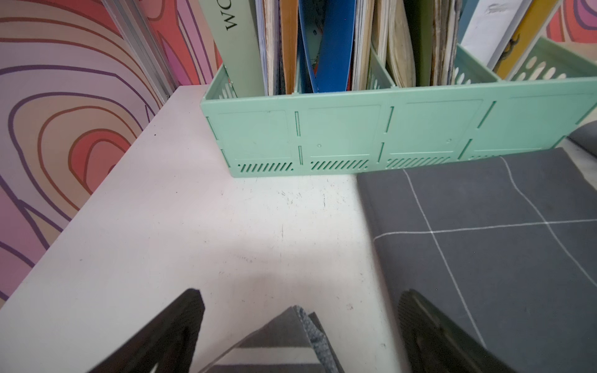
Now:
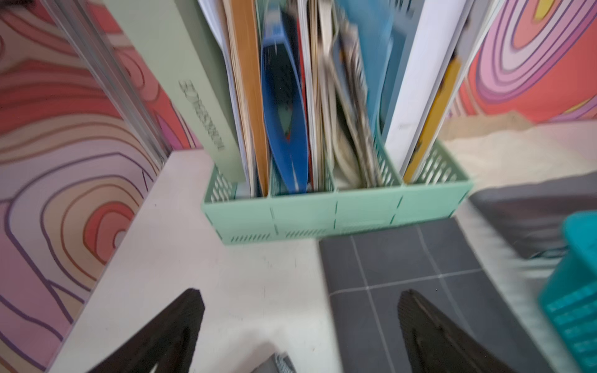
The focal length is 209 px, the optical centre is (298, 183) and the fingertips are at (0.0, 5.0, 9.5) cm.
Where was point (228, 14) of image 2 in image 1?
out of view
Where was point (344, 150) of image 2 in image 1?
[402, 50]
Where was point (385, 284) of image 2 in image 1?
[458, 229]
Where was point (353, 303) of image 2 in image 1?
[411, 250]
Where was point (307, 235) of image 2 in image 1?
[340, 168]
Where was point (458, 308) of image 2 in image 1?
[580, 266]
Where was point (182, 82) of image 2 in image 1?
out of view
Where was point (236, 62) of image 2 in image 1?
out of view
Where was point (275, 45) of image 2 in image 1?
out of view
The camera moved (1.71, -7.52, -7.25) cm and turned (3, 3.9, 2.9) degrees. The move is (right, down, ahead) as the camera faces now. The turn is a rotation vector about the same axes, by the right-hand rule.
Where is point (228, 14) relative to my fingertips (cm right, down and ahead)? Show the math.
Same point in image 1: out of view, so can't triangulate
Depth ≈ 14.7 cm
Right of the camera ≈ -5.0 cm
Down from the camera ≈ -11.2 cm
From the fingertips = (right, down, depth) − fingertips = (-5.0, -11.2, 14.7) − (0.0, 5.0, 9.5) = (-5.0, -16.2, 5.2) cm
Is that point where the fingertips would close? no
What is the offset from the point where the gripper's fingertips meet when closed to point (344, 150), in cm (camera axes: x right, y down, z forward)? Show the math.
Same point in image 1: (402, 50)
Lens distortion: small
Without the rotation = (402, 50) rotated by (-3, -3.9, -2.9) degrees = (376, 64)
Parallax in y = 64 − 150 = -86 px
Pixels from centre = 64 − 183 = -119 px
Depth = (focal length × move down − pixels from centre × move ahead) ÷ parallax = (209 × (-7.52) − (-119) × (-7.25)) ÷ (-86) = (-1571.68 − 862.75) ÷ (-86) = -2434.43 ÷ (-86) = 28.3 cm
Right of the camera ≈ 6.2 cm
Down from the camera ≈ -4.2 cm
From the fingertips = (right, down, depth) − fingertips = (6.2, -4.2, 28.3) − (0.0, 5.0, 9.5) = (6.2, -9.2, 18.8) cm
Is that point where the fingertips would close? no
